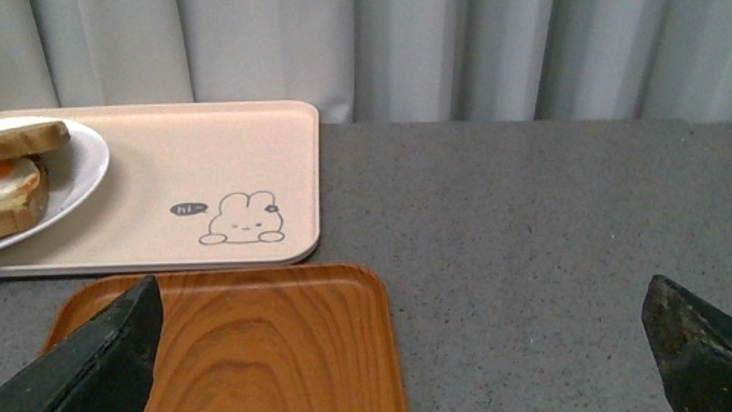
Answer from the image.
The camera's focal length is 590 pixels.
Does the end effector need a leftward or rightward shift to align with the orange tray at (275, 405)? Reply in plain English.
Hmm, left.

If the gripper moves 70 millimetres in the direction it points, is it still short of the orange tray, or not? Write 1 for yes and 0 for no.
1

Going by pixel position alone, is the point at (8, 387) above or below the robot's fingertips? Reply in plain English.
In the image, the point at (8, 387) is below the robot's fingertips.

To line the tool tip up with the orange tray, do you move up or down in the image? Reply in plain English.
Needs to go down.

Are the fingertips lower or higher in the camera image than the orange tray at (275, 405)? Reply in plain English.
The fingertips are higher in the camera image.

